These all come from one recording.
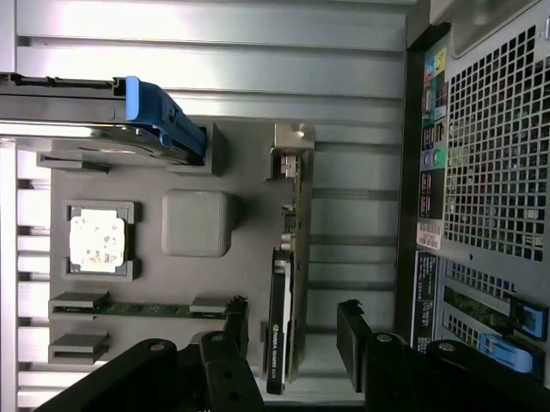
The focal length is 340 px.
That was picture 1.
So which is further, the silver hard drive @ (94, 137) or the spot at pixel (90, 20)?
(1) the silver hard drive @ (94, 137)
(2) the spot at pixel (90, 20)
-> 2
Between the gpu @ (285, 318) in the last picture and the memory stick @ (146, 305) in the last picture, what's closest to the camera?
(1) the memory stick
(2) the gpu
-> 2
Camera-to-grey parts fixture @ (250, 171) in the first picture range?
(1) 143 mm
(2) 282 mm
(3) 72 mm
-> 2
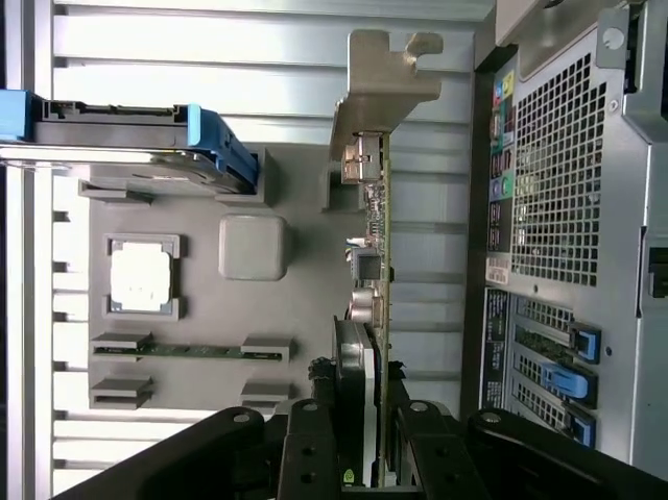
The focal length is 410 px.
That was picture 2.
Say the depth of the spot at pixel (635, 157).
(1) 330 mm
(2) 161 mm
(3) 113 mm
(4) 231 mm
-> 2
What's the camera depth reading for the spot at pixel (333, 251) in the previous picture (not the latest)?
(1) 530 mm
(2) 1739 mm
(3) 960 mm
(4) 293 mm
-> 4
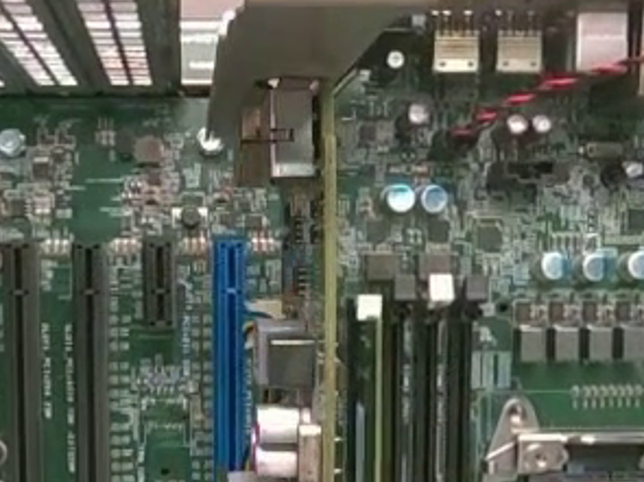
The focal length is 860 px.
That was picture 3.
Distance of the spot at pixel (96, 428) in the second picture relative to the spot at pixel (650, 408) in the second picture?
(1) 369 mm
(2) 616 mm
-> 1
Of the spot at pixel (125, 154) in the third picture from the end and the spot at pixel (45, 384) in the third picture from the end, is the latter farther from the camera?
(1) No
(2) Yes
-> 2
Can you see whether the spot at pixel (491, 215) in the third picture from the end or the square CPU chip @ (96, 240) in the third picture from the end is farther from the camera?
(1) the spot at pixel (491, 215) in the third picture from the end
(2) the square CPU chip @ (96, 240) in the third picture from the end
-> 2
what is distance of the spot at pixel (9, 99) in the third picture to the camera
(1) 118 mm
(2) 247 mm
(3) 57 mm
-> 2
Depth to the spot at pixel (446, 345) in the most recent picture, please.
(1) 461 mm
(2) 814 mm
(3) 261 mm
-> 3
